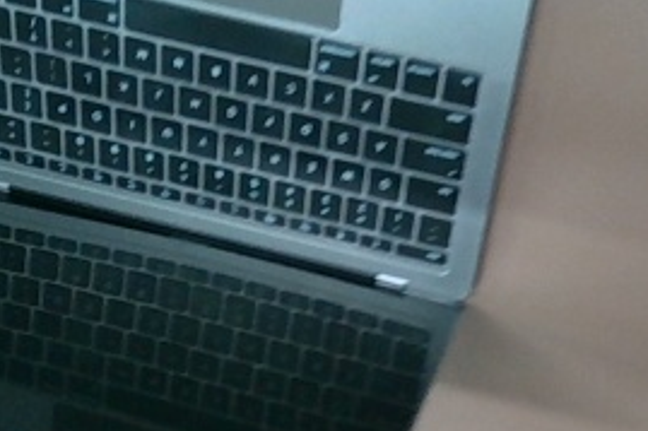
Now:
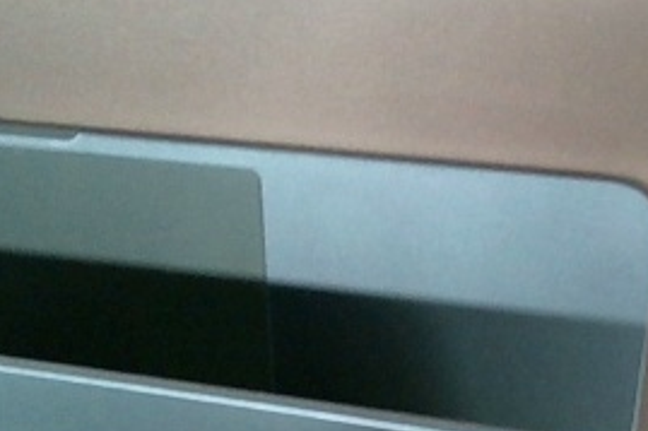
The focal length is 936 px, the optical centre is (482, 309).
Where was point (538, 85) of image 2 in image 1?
out of view
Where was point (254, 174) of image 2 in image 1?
out of view
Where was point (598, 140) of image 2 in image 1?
out of view
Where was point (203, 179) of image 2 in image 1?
out of view
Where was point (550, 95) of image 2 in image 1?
out of view
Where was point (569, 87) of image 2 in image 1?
out of view
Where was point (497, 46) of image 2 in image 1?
out of view
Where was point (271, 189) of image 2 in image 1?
out of view
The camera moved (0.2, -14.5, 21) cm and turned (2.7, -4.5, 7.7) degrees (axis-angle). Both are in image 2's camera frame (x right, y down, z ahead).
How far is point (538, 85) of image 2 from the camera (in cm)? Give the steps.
Match in image 1: out of view, so can't triangulate
Depth ~ 18.7 cm
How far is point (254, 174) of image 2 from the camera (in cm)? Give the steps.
Match in image 1: out of view, so can't triangulate
Depth ~ 19.8 cm
